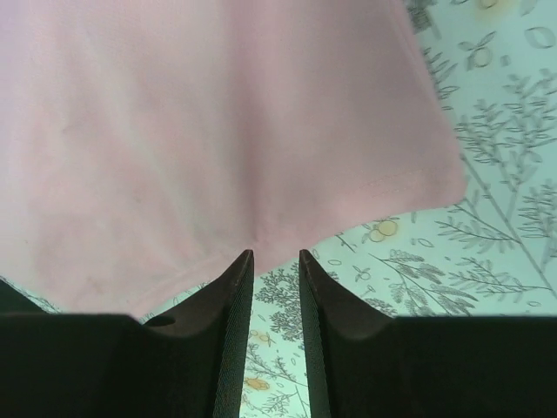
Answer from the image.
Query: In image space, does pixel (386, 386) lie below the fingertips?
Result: yes
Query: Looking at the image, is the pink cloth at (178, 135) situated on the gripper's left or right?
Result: left
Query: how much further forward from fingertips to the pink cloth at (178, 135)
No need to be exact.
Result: roughly 6 cm
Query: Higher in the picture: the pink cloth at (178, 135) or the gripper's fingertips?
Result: the pink cloth at (178, 135)
